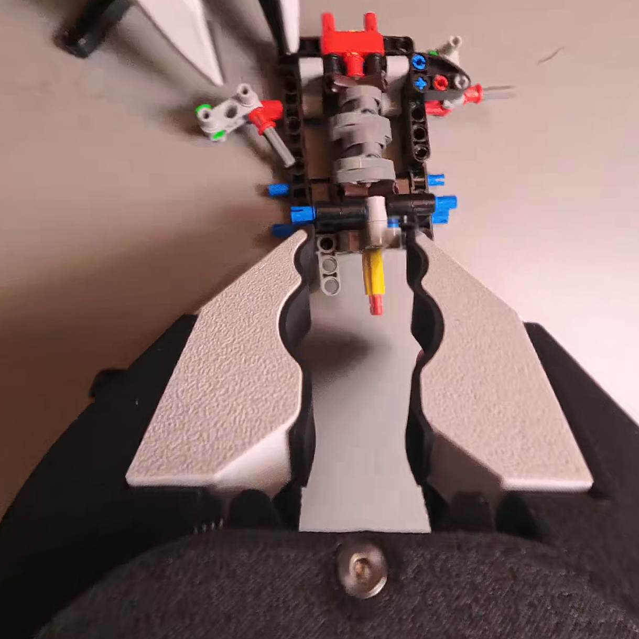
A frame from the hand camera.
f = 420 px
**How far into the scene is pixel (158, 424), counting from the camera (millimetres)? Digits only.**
76

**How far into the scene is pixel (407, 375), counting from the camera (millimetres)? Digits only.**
175

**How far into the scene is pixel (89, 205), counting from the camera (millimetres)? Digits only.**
171

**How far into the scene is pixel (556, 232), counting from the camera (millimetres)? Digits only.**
174

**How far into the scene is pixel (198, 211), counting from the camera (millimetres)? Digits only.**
171

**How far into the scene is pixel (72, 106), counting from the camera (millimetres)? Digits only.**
169

